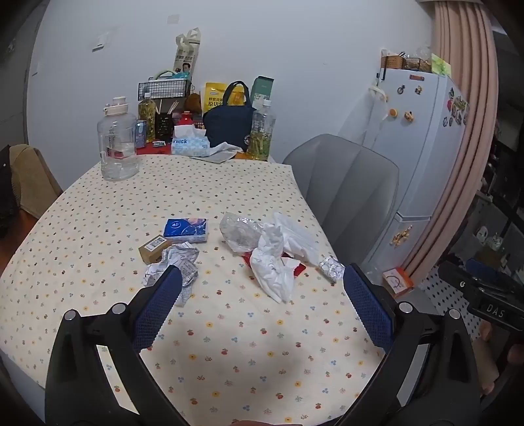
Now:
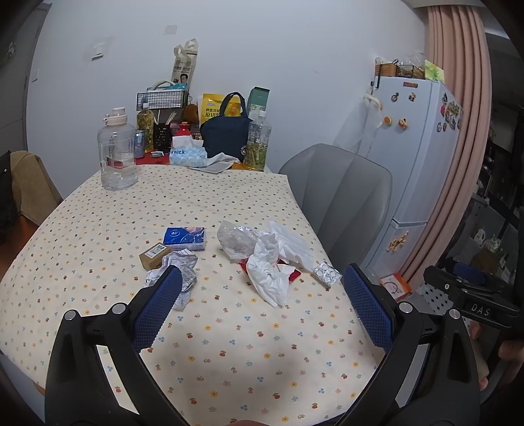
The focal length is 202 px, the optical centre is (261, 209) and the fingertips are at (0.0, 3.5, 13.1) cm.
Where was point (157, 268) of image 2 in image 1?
[156, 261]
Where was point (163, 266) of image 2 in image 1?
[163, 260]
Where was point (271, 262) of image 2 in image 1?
[275, 256]
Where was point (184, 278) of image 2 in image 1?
[185, 273]
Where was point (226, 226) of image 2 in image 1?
[229, 218]
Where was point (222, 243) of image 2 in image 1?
[224, 235]
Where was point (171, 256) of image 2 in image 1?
[171, 250]
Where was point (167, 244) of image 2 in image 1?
[167, 236]
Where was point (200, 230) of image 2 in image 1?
[202, 221]
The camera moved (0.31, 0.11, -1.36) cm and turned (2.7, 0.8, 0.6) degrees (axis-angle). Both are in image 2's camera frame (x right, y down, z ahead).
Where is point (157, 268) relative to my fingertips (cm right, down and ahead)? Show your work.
Match in image 1: (156, 261)
Lens distortion: too large to triangulate
Estimated depth ≈ 26.7 cm
Right of the camera ≈ -15.9 cm
Down from the camera ≈ 8.8 cm
From the fingertips = (right, down, depth) − fingertips = (-15.9, 8.8, 26.7) − (0.0, 3.5, 13.1) = (-15.9, 5.3, 13.6) cm
Would closing now pinch that exact spot? no
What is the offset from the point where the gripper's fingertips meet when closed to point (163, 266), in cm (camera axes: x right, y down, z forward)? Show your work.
Match in image 1: (163, 260)
Lens distortion: too large to triangulate
Estimated depth ≈ 23.3 cm
Right of the camera ≈ -12.8 cm
Down from the camera ≈ 7.3 cm
From the fingertips = (right, down, depth) − fingertips = (-12.8, 7.3, 23.3) − (0.0, 3.5, 13.1) = (-12.8, 3.8, 10.2) cm
Would closing now pinch that exact spot? no
